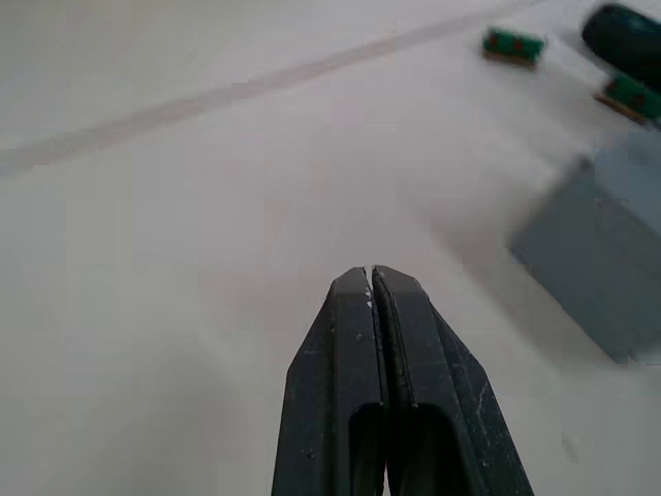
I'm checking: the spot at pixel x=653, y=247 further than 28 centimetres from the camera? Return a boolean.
false
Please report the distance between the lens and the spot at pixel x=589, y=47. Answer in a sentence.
The spot at pixel x=589, y=47 is at a depth of 32.6 centimetres.
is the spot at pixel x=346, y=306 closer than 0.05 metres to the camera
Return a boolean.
false
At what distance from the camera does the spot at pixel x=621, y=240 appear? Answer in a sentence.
The spot at pixel x=621, y=240 lies at roughly 15.2 centimetres from the camera.
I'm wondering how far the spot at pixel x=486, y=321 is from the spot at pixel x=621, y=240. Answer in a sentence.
Between the spot at pixel x=621, y=240 and the spot at pixel x=486, y=321, the distance is 5.9 centimetres.
